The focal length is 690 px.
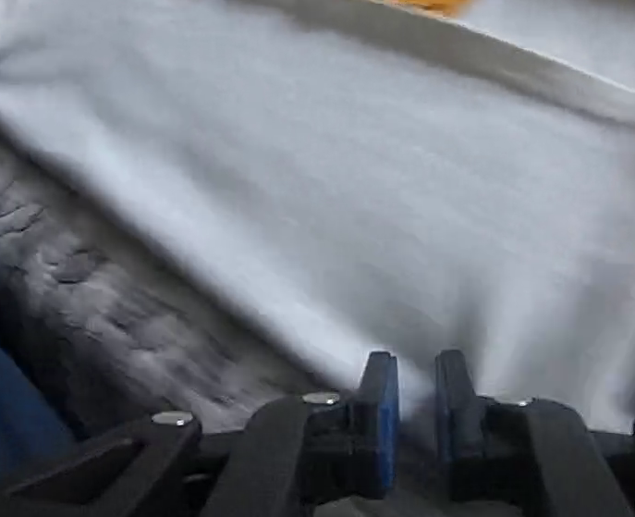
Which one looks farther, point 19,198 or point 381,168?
point 19,198

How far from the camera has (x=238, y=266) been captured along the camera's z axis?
195 mm

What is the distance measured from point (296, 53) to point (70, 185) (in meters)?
0.096

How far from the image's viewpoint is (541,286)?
16.5cm

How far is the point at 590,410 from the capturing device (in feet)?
0.472

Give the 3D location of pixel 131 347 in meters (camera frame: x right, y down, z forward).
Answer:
(-0.055, 0.026, 0.196)

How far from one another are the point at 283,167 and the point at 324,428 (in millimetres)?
125

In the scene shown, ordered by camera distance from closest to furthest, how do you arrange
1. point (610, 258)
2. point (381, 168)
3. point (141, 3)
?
point (610, 258) < point (381, 168) < point (141, 3)

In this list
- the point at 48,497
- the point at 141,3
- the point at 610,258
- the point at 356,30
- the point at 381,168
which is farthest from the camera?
the point at 141,3

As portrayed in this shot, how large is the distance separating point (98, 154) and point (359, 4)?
111 millimetres

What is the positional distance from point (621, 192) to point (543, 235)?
2.5cm

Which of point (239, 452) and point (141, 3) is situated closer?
point (239, 452)

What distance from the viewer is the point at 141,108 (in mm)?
249

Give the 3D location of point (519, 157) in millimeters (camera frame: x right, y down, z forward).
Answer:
(57, -28, 187)

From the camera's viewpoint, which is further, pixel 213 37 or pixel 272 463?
pixel 213 37

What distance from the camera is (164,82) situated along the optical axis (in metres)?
0.252

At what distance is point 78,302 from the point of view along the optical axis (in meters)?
0.211

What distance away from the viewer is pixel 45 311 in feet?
0.702

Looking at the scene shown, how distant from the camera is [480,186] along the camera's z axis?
0.186 metres

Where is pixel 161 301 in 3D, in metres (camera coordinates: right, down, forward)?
(-0.047, 0.013, 0.202)

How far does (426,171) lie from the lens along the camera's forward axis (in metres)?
0.195

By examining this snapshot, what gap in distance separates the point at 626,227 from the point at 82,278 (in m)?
0.165
